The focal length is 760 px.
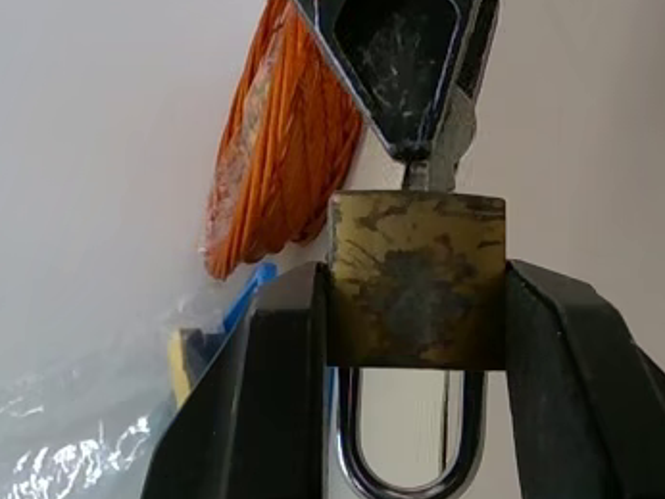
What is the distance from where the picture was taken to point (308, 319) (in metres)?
0.08

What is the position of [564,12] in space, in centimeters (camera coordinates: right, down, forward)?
(9.5, -9.7, 30.8)

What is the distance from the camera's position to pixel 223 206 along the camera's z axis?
2.107ft

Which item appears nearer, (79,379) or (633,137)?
(633,137)

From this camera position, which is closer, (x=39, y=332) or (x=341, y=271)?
(x=341, y=271)

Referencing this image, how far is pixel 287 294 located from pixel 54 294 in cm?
61.4

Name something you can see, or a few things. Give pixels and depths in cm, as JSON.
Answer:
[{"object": "brass padlock", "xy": [414, 281], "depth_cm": 9.7}]

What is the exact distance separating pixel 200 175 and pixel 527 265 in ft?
2.15

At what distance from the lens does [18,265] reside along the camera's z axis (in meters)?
0.66

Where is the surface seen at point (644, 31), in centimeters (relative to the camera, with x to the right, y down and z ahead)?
(10.5, -7.3, 25.1)

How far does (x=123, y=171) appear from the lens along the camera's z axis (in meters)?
0.72

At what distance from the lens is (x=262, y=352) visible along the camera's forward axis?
7.5cm

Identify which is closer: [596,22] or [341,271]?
[341,271]

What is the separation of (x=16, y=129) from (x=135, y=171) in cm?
11.1

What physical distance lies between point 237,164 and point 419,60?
1.800 feet

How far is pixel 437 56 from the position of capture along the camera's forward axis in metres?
0.10

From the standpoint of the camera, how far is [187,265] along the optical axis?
694 millimetres

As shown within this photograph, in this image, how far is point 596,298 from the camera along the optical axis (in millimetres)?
84
